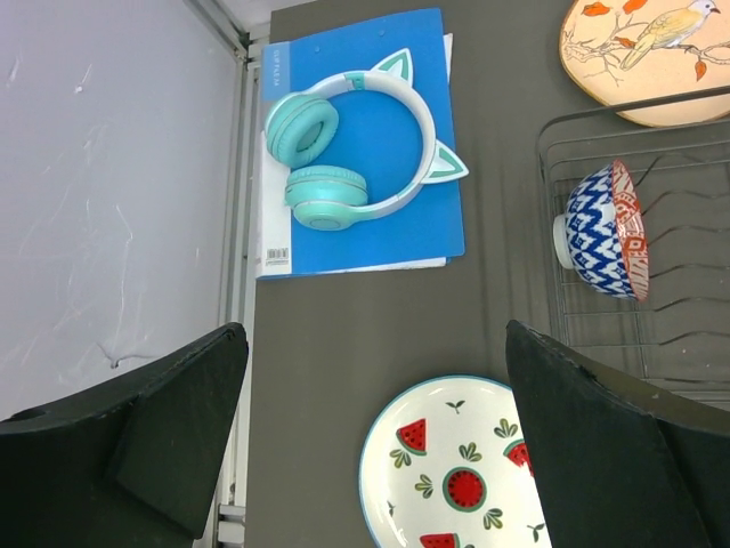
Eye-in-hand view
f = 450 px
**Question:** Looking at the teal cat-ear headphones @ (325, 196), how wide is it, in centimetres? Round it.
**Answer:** 16 cm

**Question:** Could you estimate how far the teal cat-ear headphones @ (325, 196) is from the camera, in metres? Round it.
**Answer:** 0.46 m

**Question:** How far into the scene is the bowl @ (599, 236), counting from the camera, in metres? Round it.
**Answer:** 0.33 m

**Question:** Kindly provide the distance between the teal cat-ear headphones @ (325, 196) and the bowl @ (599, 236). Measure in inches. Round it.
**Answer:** 10 in

